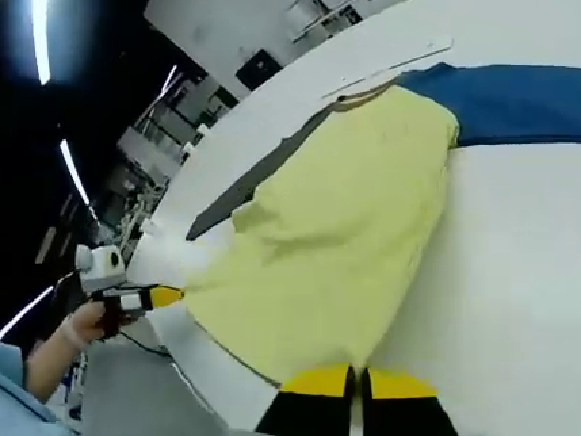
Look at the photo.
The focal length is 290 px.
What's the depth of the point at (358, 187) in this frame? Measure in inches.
Roughly 10.3 in.
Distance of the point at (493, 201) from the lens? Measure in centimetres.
16.6 cm.
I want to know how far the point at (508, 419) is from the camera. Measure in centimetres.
Its depth is about 8.6 cm.
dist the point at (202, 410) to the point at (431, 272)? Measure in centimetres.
My estimate is 30.7 cm.
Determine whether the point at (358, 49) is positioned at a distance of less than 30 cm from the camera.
nope
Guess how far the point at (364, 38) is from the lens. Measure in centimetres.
Estimated at 66.9 cm.
